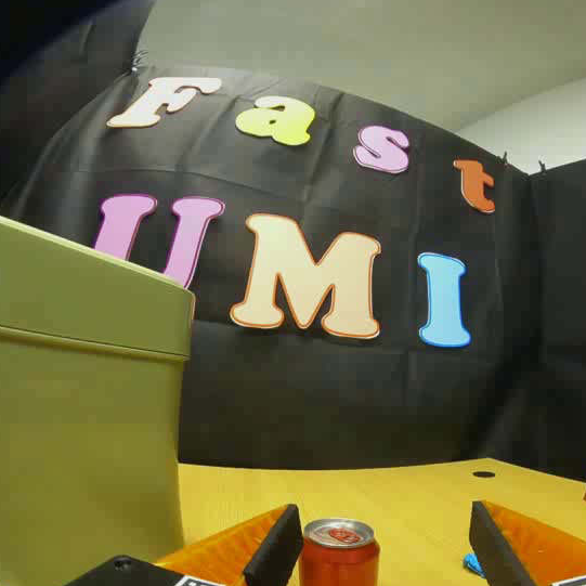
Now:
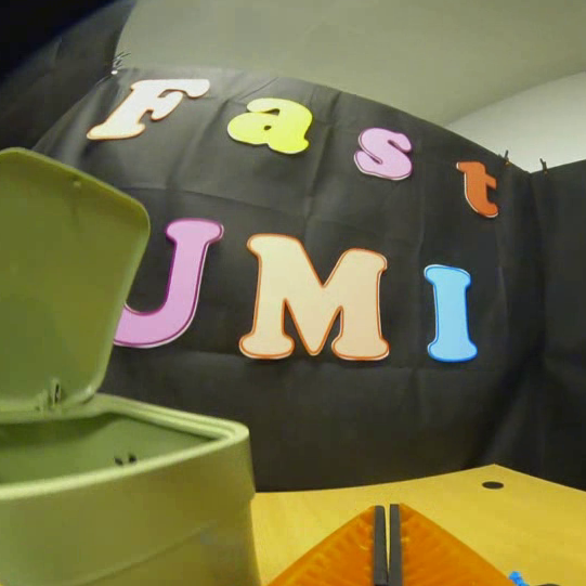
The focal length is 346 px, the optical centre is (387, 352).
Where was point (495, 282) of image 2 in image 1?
[490, 273]
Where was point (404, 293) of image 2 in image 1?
[398, 277]
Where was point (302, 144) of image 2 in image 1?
[304, 137]
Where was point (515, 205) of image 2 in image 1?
[512, 204]
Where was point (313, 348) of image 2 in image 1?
[303, 321]
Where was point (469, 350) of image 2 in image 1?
[462, 336]
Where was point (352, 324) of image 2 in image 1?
[343, 302]
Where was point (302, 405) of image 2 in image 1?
[288, 379]
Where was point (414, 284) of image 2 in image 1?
[408, 269]
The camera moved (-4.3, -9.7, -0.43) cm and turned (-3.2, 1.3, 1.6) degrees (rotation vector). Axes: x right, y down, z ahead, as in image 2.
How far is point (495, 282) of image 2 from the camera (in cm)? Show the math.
Match in image 1: (490, 273)
Lens distortion: too large to triangulate
Estimated depth ≈ 101.7 cm
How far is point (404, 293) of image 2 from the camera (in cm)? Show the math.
Match in image 1: (398, 277)
Lens distortion: too large to triangulate
Estimated depth ≈ 84.8 cm
